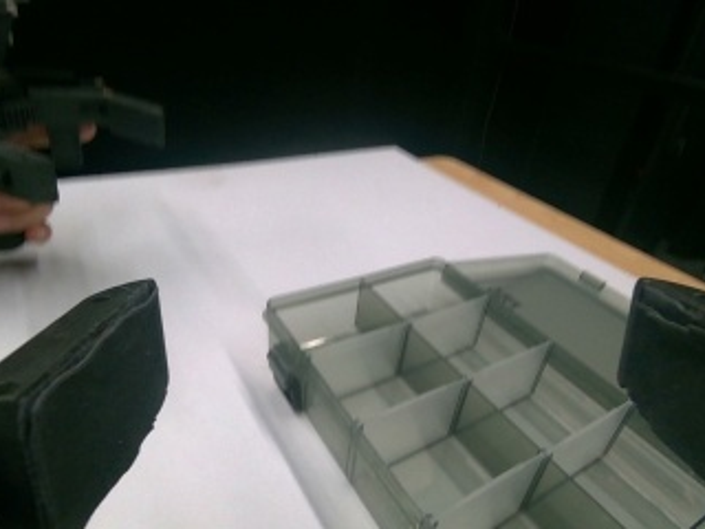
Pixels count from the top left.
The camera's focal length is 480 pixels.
So how far away from us is the spot at x=305, y=199 in this picture?
=> about 49.4 cm
Let me know the depth of the spot at x=377, y=263.
=> about 40.1 cm
How much is the distance from the spot at x=377, y=263 to the spot at x=274, y=217?
=> about 11.7 cm
Depth reading at the spot at x=261, y=463?
=> about 22.9 cm
Can you estimate how far the spot at x=562, y=91 is from the spot at x=124, y=422?
=> about 154.8 cm
